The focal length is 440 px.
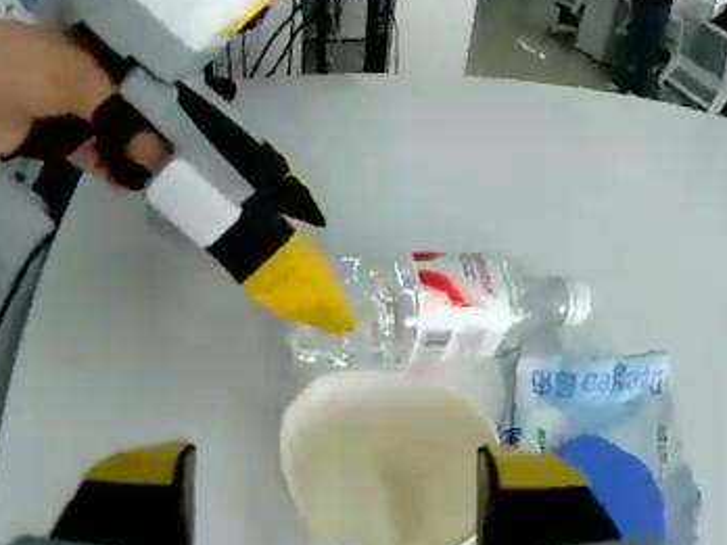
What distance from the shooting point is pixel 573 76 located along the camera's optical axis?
9.232 ft

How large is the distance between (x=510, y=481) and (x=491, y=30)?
412.9cm

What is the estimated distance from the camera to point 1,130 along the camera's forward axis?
5.14 inches

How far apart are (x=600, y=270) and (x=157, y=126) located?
32.0cm

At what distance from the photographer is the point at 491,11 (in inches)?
152.49

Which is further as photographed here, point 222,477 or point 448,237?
point 448,237

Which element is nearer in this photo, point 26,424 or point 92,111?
point 92,111

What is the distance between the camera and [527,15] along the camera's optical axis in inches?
151.93

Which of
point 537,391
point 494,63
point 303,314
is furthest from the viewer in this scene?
point 494,63

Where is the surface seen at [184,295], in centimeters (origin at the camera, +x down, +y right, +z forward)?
(1.5, -11.4, 26.5)

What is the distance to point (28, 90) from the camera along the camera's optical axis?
119 mm

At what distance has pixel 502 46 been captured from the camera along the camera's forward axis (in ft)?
10.02

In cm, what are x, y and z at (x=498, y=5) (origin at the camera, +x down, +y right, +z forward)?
(-288.2, 152.6, 398.4)

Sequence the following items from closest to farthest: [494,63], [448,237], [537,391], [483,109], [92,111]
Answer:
[92,111] < [537,391] < [448,237] < [483,109] < [494,63]

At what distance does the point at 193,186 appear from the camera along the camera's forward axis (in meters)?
0.14

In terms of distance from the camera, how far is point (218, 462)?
0.641ft

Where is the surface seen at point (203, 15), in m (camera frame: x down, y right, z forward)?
(-0.093, -0.056, 0.131)

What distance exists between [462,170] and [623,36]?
3.58 meters

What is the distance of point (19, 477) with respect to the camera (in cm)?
16.4

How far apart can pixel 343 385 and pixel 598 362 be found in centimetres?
16.2

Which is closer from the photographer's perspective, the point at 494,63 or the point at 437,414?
the point at 437,414

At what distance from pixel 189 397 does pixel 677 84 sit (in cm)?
289.3

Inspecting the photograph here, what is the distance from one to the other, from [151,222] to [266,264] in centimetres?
19.8
